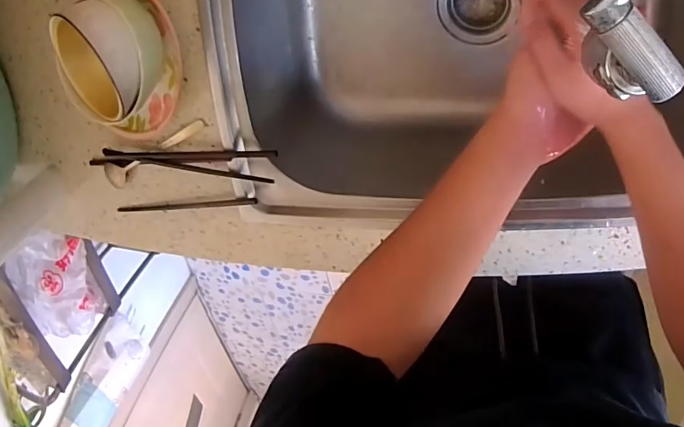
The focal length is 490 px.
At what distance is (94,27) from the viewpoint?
1.206 feet

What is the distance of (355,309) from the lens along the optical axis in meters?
0.378

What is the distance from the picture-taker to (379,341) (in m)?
0.370

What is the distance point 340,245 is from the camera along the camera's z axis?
0.580m

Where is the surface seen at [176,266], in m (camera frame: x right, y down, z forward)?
(-0.660, 0.229, 1.830)

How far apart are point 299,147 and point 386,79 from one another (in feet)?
0.610

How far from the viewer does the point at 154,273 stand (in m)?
1.709

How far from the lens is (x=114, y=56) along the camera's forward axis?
38.5cm

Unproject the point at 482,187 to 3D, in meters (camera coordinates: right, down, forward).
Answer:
(0.111, -0.020, 0.374)

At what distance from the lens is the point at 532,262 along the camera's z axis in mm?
527

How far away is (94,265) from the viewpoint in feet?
3.557

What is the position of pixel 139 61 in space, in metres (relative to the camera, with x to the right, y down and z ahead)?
(-0.201, -0.129, 0.420)

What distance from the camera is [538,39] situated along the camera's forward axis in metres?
0.334
